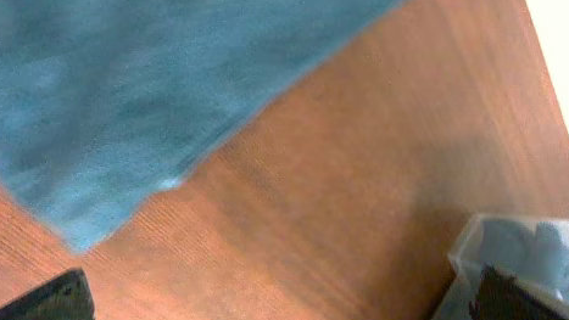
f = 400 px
the surface at <160, 20> / the surface at <289, 76> distance:
6.3 centimeters.
the surface at <277, 113> / the surface at <405, 319> distance:
22.6 centimeters.
the surface at <479, 144> / the surface at <334, 168> distance:
20.7 centimeters.
